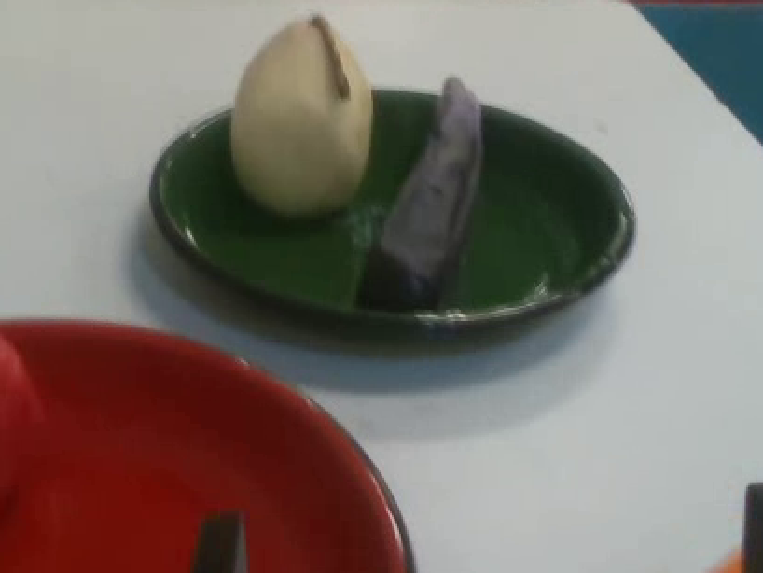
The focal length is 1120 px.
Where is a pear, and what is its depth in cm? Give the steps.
Pixel: (303, 101)
Edges: (302, 21), (302, 215)
Size in pixels = 215 - 21 = 194 px
Physical size ~ 8.9 cm
Depth = focal length * physical size / size in pixels = 1120 * 8.9 / 194 = 51.4 cm
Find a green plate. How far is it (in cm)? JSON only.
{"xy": [554, 223], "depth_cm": 55.1}
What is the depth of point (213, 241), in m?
0.53
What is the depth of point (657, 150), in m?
0.64
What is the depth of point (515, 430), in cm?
43.8
